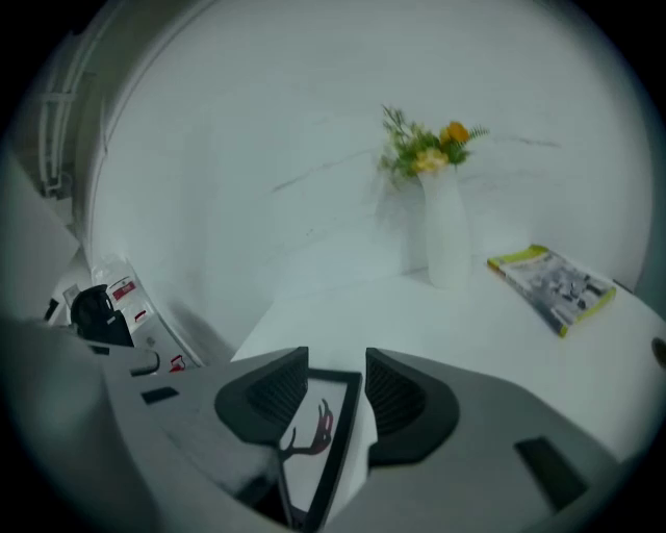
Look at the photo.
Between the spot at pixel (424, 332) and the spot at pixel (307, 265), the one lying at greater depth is the spot at pixel (307, 265).
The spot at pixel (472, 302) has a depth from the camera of 10 inches.
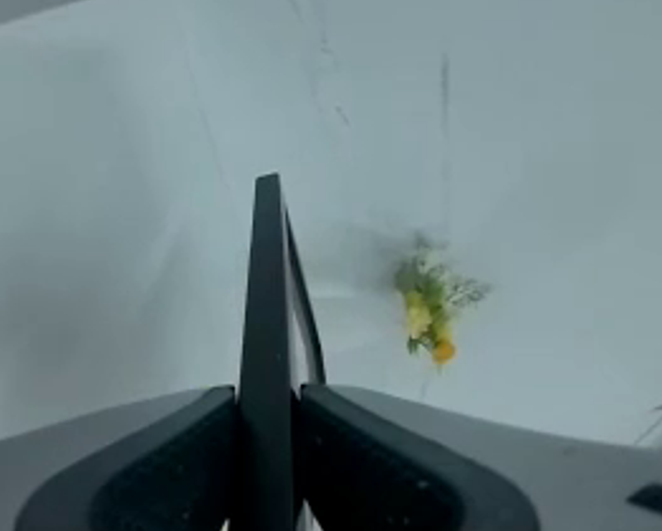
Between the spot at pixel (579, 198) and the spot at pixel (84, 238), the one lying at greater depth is the spot at pixel (579, 198).
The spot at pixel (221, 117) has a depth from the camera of 18 inches.
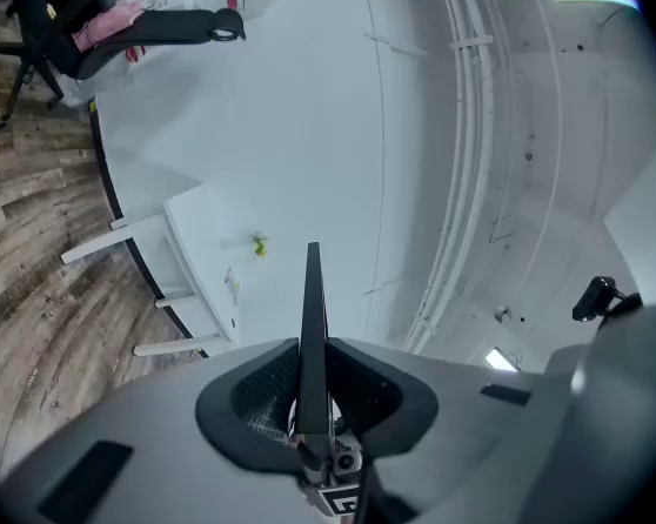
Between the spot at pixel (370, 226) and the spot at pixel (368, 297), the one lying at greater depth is the spot at pixel (368, 297).
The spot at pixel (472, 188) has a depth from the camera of 51 inches.
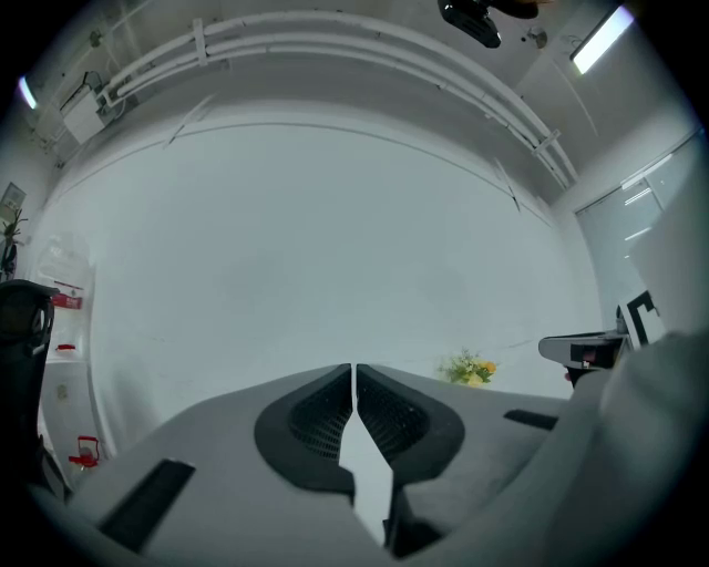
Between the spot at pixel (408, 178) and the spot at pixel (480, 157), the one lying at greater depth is the spot at pixel (480, 157).
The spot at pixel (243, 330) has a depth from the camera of 16 inches.
